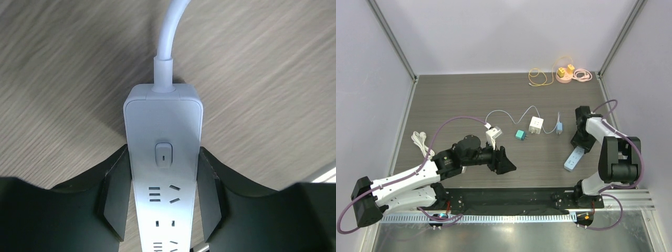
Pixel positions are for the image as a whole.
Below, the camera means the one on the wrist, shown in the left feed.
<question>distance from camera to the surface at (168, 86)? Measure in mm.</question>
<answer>Depth: 114 millimetres.</answer>
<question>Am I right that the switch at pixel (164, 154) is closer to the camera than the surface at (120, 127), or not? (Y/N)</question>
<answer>Y</answer>
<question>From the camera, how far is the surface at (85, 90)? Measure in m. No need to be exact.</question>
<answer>It's about 0.13 metres away.</answer>
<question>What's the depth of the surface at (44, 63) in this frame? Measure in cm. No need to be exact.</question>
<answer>I'd say 12 centimetres.</answer>
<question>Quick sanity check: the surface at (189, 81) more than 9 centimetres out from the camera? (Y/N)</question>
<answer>Y</answer>
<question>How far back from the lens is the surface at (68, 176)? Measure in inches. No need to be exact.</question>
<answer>Close to 6 inches.</answer>
